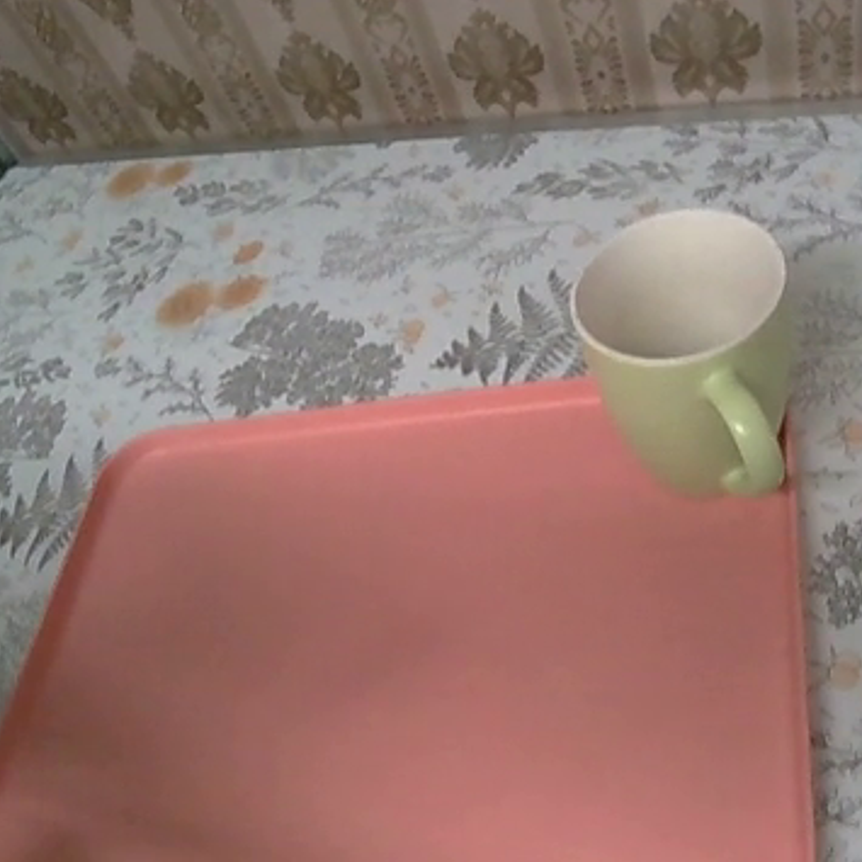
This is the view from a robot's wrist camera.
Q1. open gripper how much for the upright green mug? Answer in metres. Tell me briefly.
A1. The width across the upright green mug works out to 0.081 metres.

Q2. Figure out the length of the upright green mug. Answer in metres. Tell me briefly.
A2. The object referred to as the upright green mug is roughly 0.117 metres long.

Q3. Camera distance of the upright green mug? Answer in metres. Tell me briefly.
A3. Seen from the camera, the upright green mug lies at a depth of 0.403 metres.

